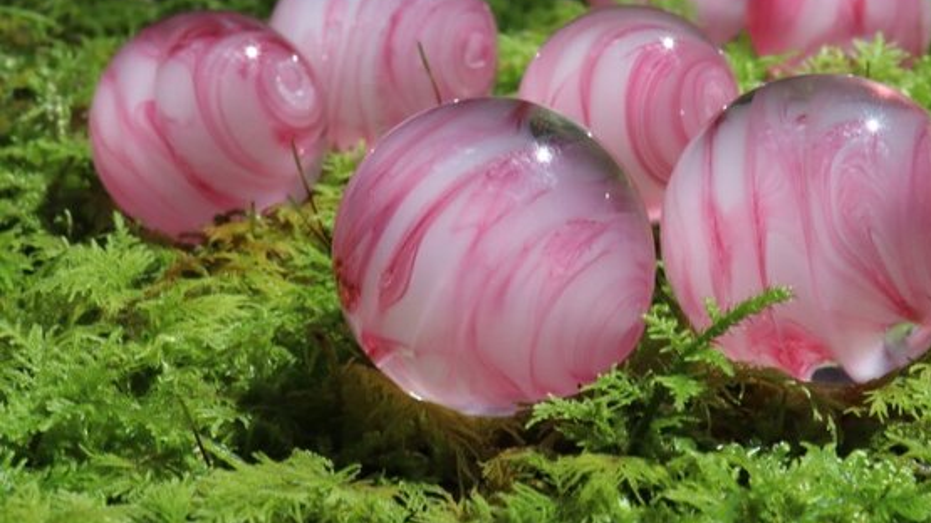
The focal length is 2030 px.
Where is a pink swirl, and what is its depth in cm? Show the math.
Location: (494, 257)
Edges: (346, 190), (641, 324)
Span in pixels = sqrt((641 - 346)**2 + (324 - 190)**2) = 324 px
Physical span ~ 2.2 cm
Depth = focal length * physical span / span in pixels = 2030 * 2.2 / 324 = 13.8 cm
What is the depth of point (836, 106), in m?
0.140
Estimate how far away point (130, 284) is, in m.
0.156
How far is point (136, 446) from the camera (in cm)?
14.1
